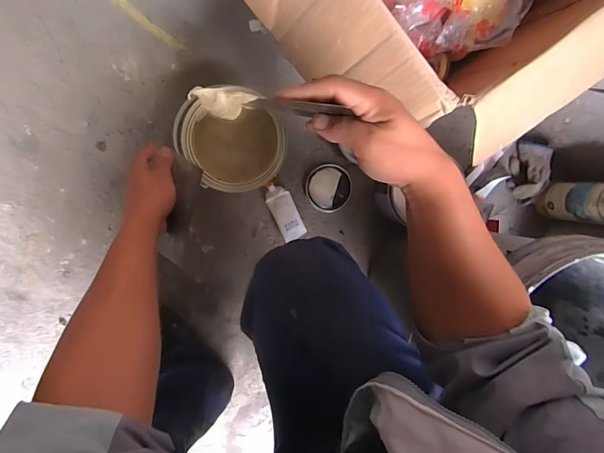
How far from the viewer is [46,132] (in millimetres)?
601

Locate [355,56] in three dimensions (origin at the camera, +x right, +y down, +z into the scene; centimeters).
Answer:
(5.9, -19.4, 39.8)

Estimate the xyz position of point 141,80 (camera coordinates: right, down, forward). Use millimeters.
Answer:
(-300, -273, 629)

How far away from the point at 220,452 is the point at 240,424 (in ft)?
0.218

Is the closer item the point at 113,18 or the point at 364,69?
the point at 364,69

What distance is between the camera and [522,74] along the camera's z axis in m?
0.385

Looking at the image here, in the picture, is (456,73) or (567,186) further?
(567,186)

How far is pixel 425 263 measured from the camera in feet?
1.147

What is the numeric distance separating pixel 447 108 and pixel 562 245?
0.719 ft

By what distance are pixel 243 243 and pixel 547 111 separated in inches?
20.46

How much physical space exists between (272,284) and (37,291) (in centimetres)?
48.7

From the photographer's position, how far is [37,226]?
0.619m

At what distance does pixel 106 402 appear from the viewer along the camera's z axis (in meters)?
0.286

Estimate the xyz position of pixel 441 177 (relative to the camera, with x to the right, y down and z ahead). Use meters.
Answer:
(0.114, -0.042, 0.303)

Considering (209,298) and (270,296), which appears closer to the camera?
(270,296)

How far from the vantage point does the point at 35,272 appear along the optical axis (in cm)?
62.7

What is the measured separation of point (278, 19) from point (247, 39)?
0.263 metres

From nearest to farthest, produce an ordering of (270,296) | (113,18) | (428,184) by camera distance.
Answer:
(428,184) → (270,296) → (113,18)

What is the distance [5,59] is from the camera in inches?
22.34

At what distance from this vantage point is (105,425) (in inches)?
10.04

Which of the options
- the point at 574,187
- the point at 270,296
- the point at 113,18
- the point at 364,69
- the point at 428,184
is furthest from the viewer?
the point at 574,187

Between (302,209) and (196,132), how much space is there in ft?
0.821

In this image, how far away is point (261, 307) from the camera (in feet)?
1.500
